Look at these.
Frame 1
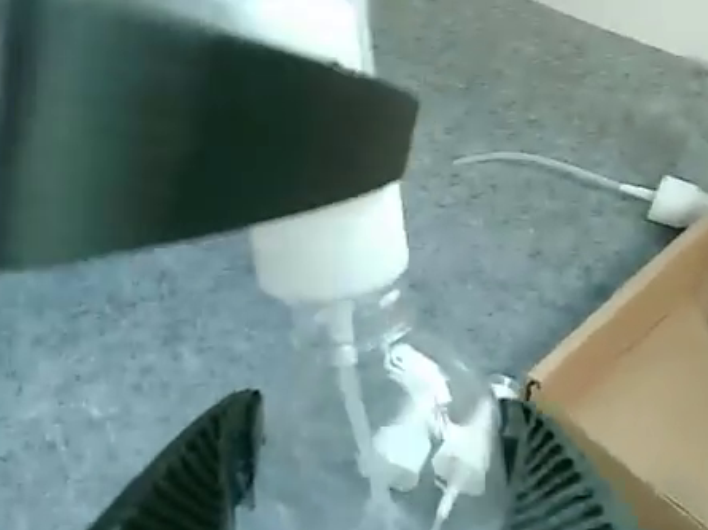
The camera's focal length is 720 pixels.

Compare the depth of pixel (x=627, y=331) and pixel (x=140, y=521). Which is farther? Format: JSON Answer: {"result": "pixel (x=627, y=331)"}
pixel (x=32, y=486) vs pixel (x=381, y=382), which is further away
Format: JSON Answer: {"result": "pixel (x=32, y=486)"}
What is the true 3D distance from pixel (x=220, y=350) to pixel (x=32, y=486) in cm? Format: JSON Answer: {"result_cm": 8.3}
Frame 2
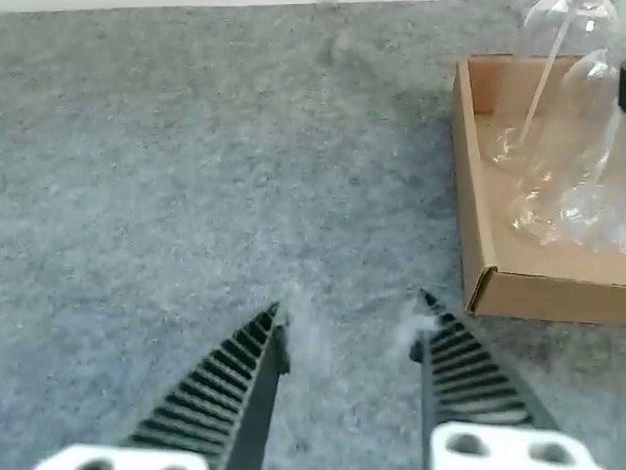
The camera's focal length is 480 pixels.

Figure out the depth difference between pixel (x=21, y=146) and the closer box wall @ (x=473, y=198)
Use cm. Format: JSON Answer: {"result_cm": 9.6}
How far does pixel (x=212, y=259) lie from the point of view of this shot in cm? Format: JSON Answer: {"result_cm": 26.0}
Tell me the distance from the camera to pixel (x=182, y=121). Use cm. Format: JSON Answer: {"result_cm": 33.1}
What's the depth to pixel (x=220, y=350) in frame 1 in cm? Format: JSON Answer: {"result_cm": 30.3}
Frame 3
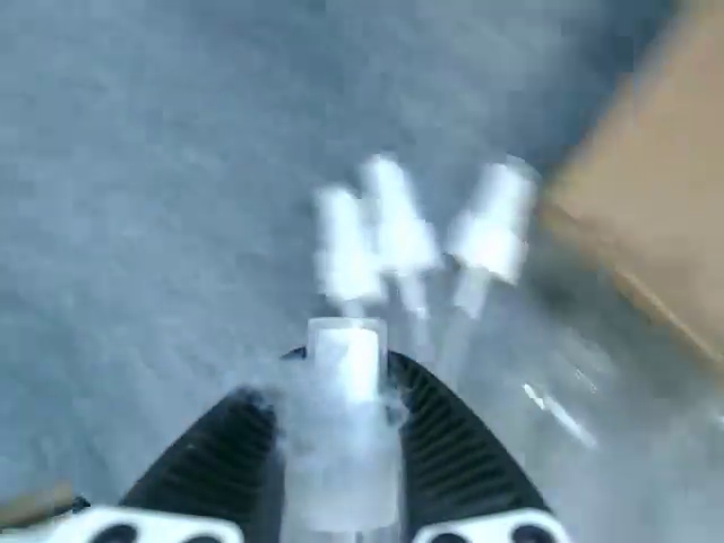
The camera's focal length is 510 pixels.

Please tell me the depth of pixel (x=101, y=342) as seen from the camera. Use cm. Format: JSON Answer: {"result_cm": 21.8}
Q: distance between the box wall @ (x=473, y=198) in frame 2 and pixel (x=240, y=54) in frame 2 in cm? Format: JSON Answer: {"result_cm": 23.2}
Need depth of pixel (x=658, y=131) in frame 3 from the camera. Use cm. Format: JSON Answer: {"result_cm": 18.9}
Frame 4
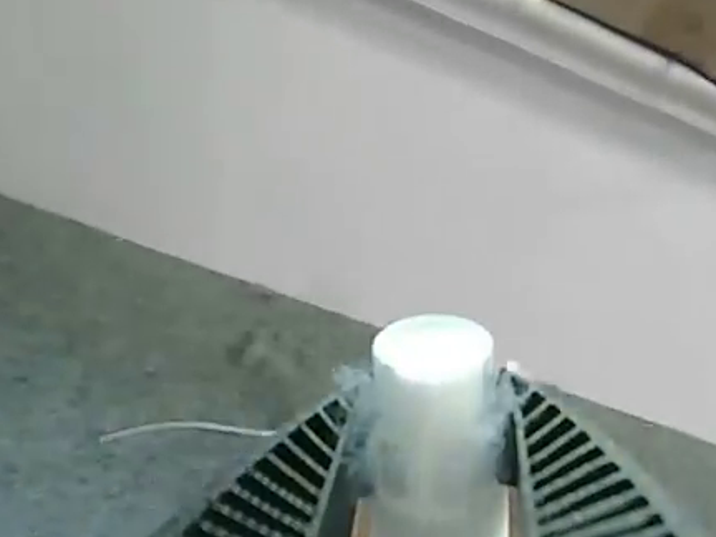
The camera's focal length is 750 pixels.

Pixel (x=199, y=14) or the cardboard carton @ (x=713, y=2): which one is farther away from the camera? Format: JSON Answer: {"result": "pixel (x=199, y=14)"}
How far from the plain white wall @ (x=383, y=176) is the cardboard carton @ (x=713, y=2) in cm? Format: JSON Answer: {"result_cm": 21.5}
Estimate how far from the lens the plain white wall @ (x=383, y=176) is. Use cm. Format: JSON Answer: {"result_cm": 49.3}
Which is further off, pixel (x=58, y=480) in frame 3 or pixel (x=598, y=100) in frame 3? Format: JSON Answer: {"result": "pixel (x=58, y=480) in frame 3"}
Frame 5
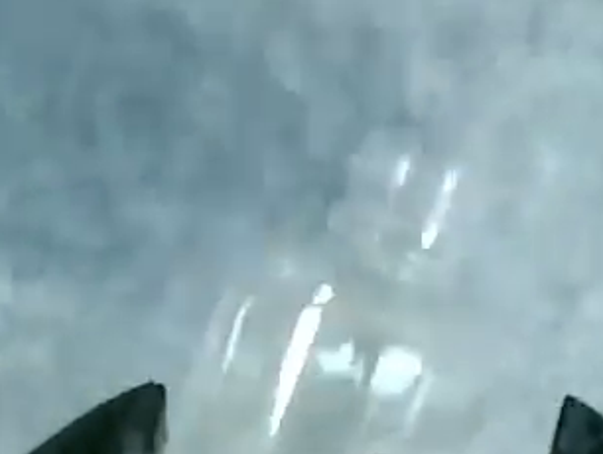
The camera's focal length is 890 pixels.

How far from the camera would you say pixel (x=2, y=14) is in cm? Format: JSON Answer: {"result_cm": 12.5}
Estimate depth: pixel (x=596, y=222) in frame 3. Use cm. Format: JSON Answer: {"result_cm": 19.5}
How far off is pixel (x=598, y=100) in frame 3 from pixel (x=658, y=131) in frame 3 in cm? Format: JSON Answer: {"result_cm": 2.5}
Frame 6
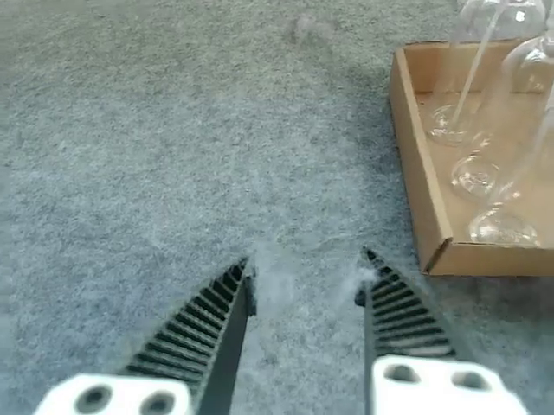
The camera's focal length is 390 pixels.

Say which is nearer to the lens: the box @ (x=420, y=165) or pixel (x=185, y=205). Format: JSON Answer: {"result": "box @ (x=420, y=165)"}
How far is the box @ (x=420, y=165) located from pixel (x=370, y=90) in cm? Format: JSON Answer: {"result_cm": 11.4}
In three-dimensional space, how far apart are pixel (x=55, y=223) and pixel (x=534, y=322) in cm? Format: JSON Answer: {"result_cm": 28.3}
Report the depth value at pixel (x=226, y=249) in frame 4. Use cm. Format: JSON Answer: {"result_cm": 53.5}
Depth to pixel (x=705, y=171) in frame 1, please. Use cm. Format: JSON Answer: {"result_cm": 36.0}
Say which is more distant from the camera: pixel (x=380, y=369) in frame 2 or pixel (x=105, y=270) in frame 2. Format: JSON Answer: {"result": "pixel (x=105, y=270) in frame 2"}
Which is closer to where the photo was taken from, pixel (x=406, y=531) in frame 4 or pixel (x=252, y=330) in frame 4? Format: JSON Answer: {"result": "pixel (x=406, y=531) in frame 4"}
